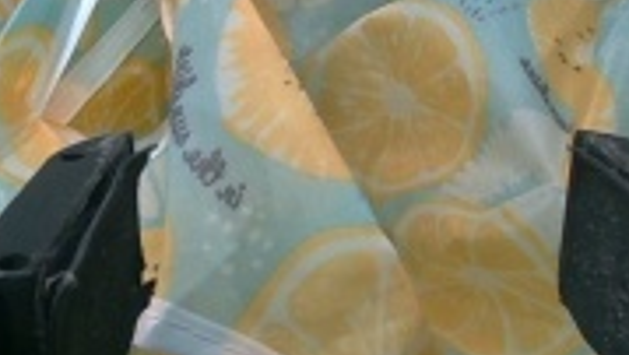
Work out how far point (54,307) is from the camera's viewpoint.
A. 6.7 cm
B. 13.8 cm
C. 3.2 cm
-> A. 6.7 cm
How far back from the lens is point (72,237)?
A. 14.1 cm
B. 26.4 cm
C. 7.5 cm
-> C. 7.5 cm
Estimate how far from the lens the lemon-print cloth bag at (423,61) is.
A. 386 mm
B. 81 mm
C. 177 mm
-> C. 177 mm
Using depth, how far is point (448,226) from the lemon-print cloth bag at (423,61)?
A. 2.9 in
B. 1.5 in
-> B. 1.5 in
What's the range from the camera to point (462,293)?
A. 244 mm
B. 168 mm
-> B. 168 mm
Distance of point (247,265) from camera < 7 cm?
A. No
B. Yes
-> A. No
